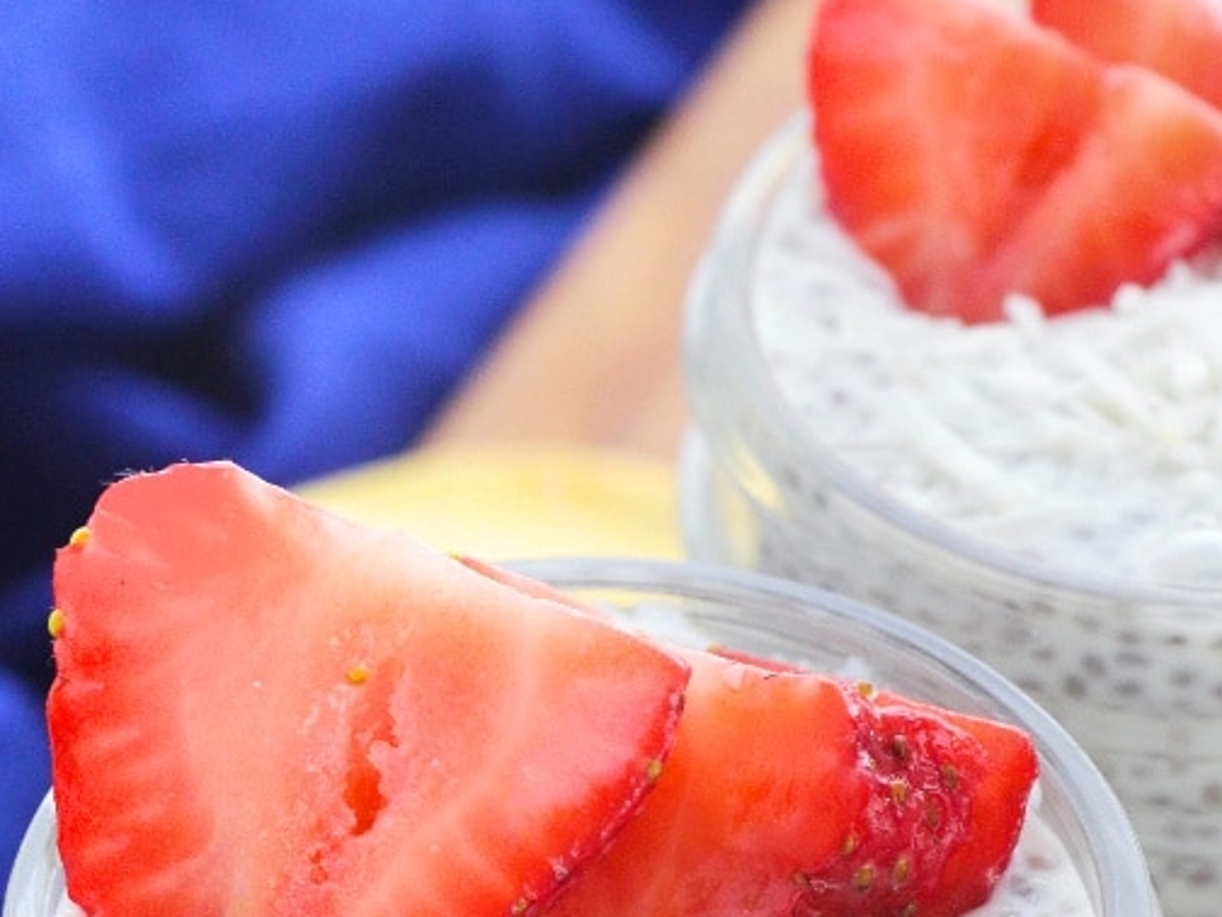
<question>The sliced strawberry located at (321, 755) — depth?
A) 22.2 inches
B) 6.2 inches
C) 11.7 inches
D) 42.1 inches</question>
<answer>C)</answer>
